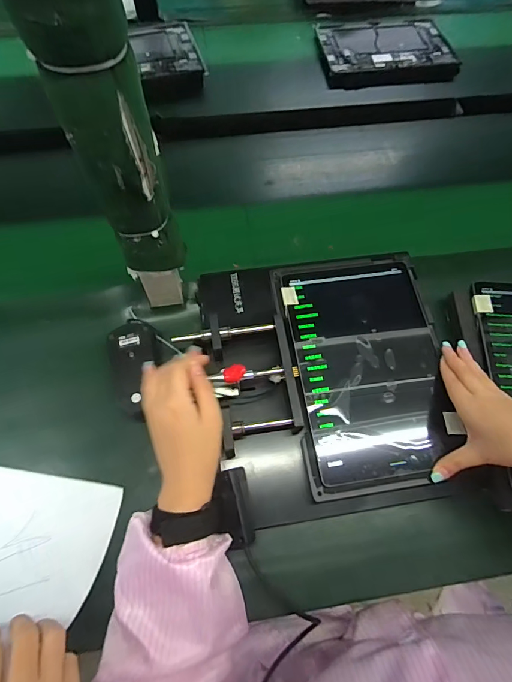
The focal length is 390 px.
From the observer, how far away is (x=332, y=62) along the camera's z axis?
0.741 metres

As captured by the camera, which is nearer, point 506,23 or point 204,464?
point 204,464

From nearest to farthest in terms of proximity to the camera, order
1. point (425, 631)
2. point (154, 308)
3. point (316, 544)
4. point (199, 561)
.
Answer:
point (199, 561)
point (425, 631)
point (316, 544)
point (154, 308)

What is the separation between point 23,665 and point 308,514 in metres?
0.256

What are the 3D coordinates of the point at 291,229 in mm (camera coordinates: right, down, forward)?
(54, -168, 579)

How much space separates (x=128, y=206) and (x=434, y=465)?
0.391 meters

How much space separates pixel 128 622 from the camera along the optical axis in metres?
0.312

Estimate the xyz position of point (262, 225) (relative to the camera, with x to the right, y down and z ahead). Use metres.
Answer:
(0.010, -0.178, 0.596)

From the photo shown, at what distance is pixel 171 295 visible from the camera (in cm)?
47.6

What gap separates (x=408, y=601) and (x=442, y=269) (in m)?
0.442

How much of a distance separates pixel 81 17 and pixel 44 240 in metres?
0.658

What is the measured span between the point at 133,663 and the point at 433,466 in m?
0.324

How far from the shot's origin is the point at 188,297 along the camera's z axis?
0.499 meters

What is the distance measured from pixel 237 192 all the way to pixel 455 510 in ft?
1.805

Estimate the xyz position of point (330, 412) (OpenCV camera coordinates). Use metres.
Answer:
(0.081, 0.078, 0.423)

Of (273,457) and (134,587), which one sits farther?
(273,457)

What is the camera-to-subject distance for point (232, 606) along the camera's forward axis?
13.38 inches

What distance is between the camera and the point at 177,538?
0.329m

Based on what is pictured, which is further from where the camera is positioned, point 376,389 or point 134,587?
point 376,389

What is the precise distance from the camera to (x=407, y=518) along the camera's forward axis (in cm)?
42.9

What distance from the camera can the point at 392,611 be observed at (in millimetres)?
390

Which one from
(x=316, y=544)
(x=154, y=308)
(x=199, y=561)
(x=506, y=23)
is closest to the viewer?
(x=199, y=561)

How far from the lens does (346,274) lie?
49.2 cm
